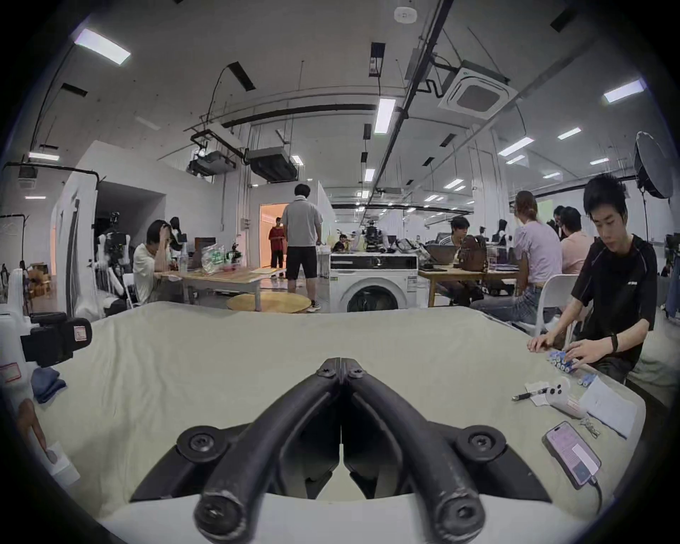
From the camera, how far is the point at (378, 122)? Answer: 325 centimeters
What distance is there between the point at (358, 194) and the point at (312, 246)? Answer: 594 centimeters
camera to the point at (431, 200) distance pls Answer: 753 centimeters
Distance of the point at (378, 122) relative to the point at (215, 265)? Answer: 396 centimeters
I need the actual distance from the point at (194, 194) to the point at (431, 200), not the on-screen one. Answer: 852 centimeters
Tell me how far into the scene the point at (215, 265) sits, measured from the camera. Answer: 112 centimeters
